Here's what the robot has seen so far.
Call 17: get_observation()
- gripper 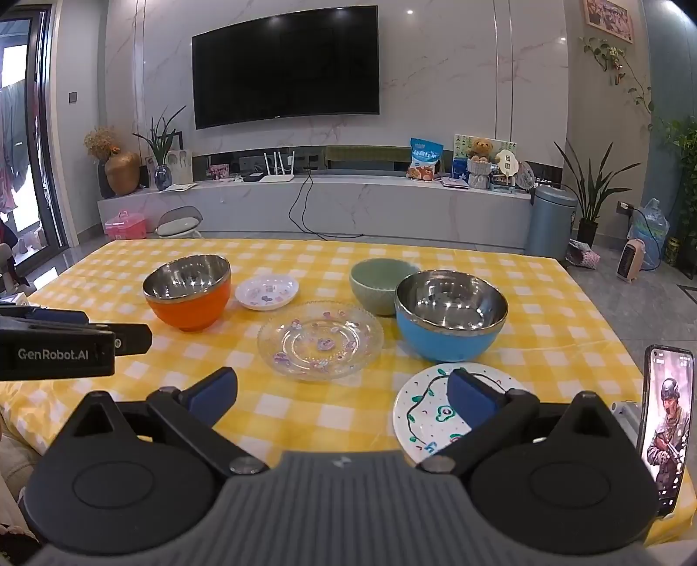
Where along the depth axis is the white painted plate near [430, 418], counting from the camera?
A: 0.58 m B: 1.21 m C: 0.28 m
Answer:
C
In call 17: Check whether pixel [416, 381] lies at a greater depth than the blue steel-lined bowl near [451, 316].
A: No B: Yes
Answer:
A
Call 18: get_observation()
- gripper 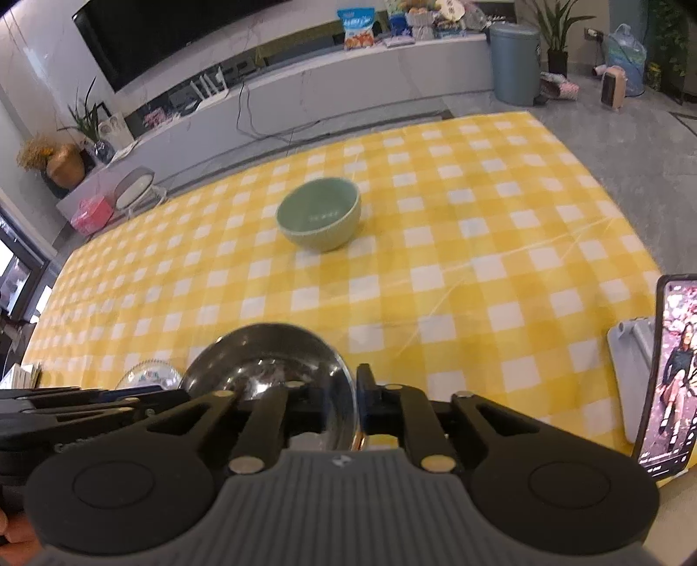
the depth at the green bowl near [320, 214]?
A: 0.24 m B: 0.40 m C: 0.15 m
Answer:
B
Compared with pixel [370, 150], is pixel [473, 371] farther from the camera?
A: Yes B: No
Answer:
B
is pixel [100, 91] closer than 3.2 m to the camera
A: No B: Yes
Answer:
B
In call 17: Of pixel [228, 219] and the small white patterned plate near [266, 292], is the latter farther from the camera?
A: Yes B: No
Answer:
B
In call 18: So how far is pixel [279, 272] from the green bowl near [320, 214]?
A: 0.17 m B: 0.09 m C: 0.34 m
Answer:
B
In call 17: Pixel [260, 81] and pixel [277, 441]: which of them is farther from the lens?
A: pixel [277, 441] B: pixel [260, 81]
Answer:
B
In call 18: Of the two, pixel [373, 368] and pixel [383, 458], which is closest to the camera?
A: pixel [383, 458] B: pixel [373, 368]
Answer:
A
